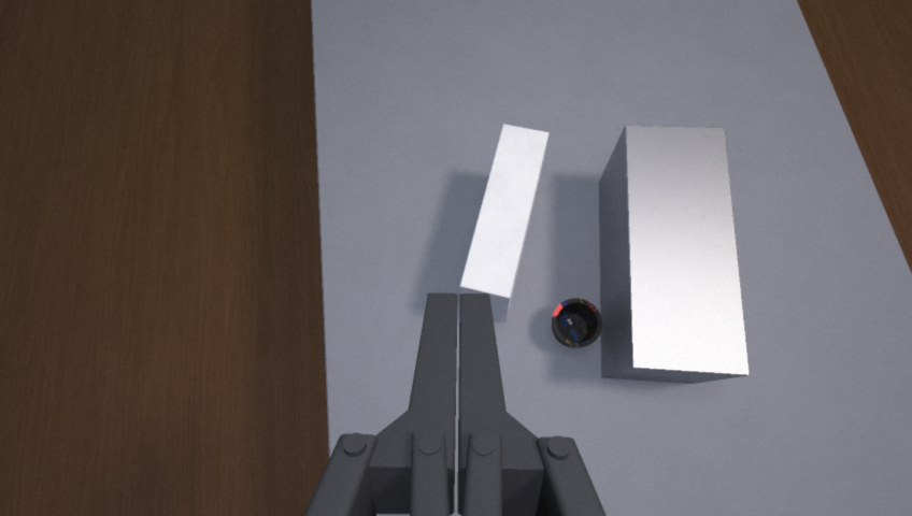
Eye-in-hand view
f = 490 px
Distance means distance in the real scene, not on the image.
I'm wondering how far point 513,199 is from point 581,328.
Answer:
158 millimeters
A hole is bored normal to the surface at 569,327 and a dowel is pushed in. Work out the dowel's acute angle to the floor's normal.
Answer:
0 degrees
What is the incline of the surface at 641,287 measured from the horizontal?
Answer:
0 degrees
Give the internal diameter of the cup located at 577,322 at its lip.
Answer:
38 millimeters
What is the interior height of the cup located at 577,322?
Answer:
33 millimeters
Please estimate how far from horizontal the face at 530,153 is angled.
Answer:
0 degrees
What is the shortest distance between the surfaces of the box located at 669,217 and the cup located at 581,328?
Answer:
7 millimeters
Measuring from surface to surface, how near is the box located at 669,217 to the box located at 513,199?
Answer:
67 millimeters
